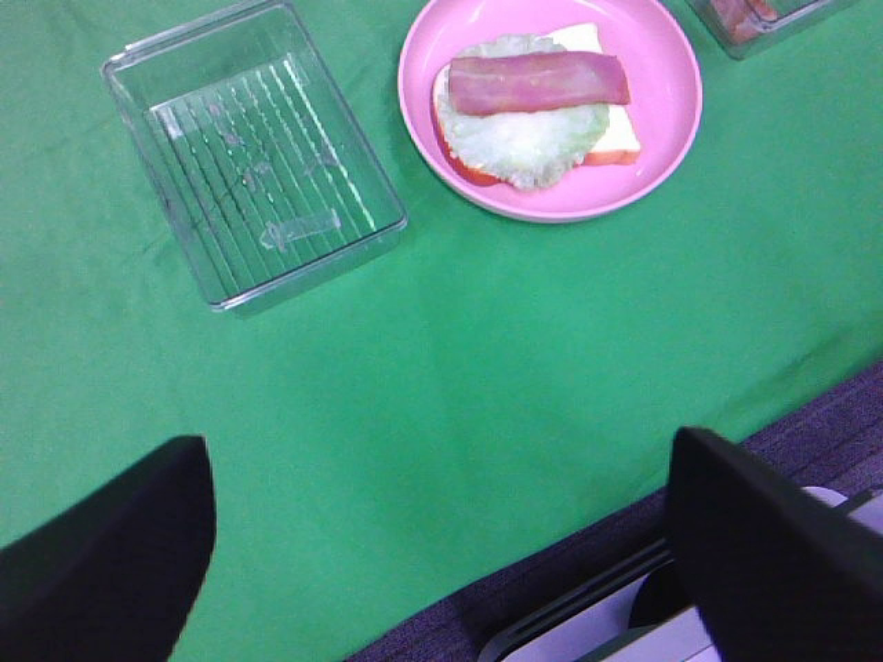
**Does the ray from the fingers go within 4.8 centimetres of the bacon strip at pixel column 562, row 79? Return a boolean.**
False

